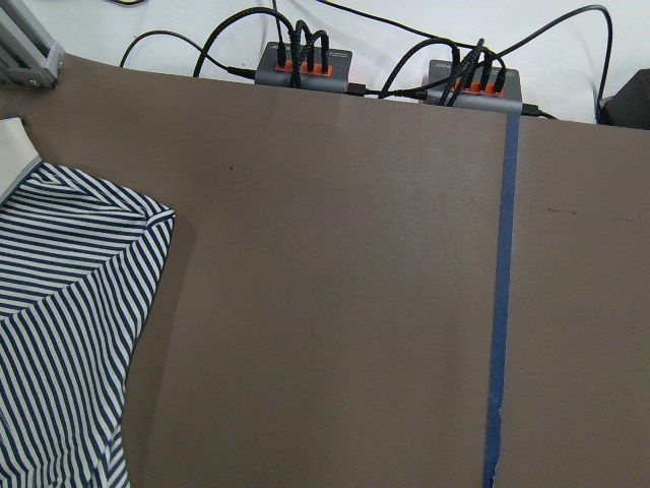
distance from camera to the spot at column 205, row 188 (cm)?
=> 37 cm
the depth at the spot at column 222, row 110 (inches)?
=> 15 in
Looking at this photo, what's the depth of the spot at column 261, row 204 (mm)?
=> 362 mm
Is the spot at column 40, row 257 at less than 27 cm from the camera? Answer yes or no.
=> no
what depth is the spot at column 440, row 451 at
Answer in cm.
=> 31 cm
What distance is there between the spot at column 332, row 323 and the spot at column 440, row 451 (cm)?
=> 11 cm
